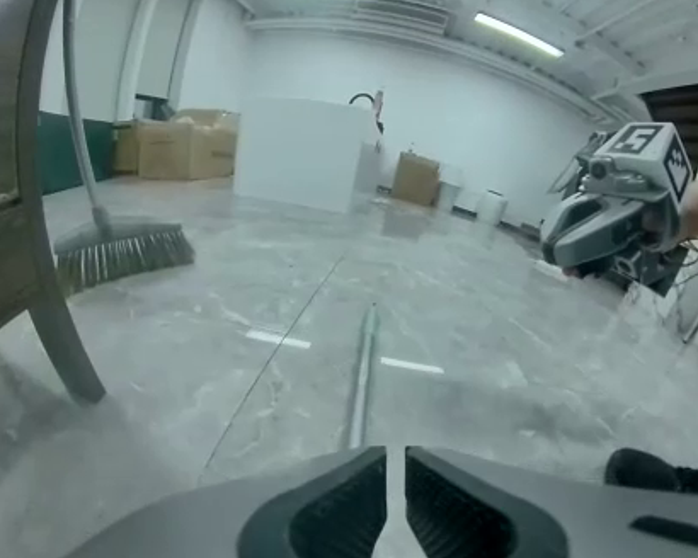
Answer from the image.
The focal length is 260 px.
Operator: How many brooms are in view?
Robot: Just one.
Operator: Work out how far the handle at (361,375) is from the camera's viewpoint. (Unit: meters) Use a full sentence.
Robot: Looking through the camera, the handle at (361,375) is about 0.32m away.
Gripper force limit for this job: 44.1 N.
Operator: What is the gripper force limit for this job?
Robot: The gripper force limit is 44.1 N.
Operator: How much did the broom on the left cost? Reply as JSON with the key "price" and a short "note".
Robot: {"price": null, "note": "The photo can't show what the broom cost."}
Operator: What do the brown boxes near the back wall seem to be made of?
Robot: They seem to be made of cardboard.
